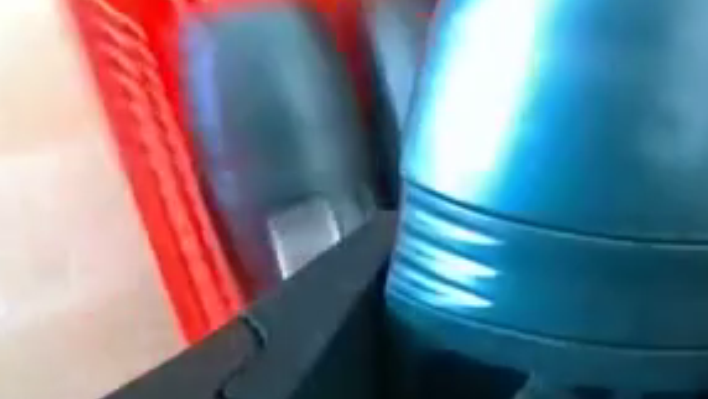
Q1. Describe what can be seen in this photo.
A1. A shiny blue-teal rounded object with grooved bands fills the right side, close to the camera. Behind it is a blurry red container with dark grey rounded objects in it, one with a pale silver patch. A black bar-like part crosses the bottom, and a pale beige surface shows on the left.

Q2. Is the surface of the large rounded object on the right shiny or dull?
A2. It is shiny, with bright reflections on it.

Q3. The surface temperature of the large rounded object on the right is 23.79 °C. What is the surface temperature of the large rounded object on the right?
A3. Its surface temperature is 23.79 °C.

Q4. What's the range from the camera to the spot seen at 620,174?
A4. 66 millimeters

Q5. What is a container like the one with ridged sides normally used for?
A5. Holding or carrying things

